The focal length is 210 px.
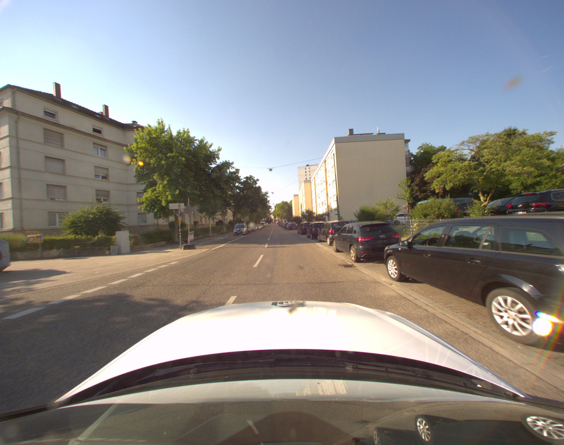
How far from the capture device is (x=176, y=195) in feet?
55.6

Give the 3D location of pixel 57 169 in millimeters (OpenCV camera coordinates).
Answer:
(-25713, -5779, 23780)

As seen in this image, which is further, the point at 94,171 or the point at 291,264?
the point at 94,171

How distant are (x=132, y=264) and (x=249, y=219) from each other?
64146 millimetres

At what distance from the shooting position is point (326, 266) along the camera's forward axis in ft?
24.5

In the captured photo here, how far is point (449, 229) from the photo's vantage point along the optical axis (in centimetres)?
377

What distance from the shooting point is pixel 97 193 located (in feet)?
89.6

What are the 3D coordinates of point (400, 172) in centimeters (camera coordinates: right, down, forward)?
(2040, -859, 3742)

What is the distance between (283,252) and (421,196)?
32730mm

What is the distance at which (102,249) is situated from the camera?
12.8 meters

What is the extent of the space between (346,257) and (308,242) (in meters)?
7.33

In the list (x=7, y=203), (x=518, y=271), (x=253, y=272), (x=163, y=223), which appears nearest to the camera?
(x=518, y=271)

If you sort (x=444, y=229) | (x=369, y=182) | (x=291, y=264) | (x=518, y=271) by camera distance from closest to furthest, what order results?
(x=518, y=271) < (x=444, y=229) < (x=291, y=264) < (x=369, y=182)

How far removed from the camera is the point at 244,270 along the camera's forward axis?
714cm

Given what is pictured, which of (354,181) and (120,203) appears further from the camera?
(354,181)

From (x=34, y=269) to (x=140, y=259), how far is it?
4.18 metres

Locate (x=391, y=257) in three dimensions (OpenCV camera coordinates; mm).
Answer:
(2657, 891, 5299)

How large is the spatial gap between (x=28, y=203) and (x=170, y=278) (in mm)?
27461

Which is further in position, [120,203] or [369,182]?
[369,182]

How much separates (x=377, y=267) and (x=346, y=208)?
31.8 m

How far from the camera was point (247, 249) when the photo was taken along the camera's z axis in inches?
515

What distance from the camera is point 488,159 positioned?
346 inches

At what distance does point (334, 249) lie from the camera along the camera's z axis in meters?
10.6
